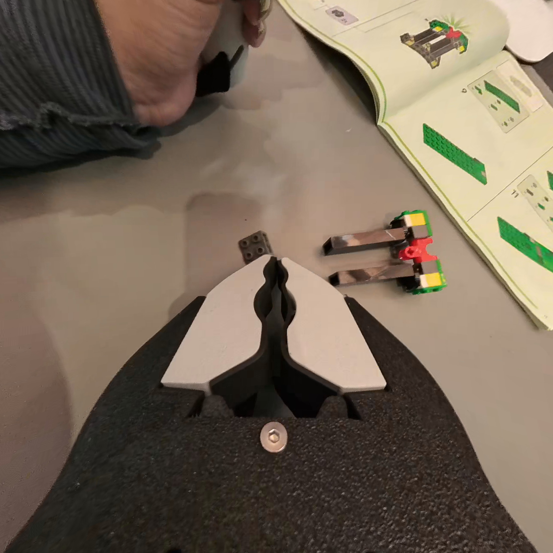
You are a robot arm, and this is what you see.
Operator: I'm trying to figure out if pixel (x=455, y=169) or pixel (x=484, y=459) is closer to the camera. Which?
Robot: Pixel (x=484, y=459)
Operator: I'm trying to figure out if pixel (x=445, y=11) or pixel (x=5, y=165) is closer to the camera. Which?
Robot: Pixel (x=5, y=165)
Operator: I'm trying to figure out if pixel (x=153, y=371) or the open pale-green paper instruction booklet at (x=466, y=125) is closer to the camera. Which?
Robot: Pixel (x=153, y=371)
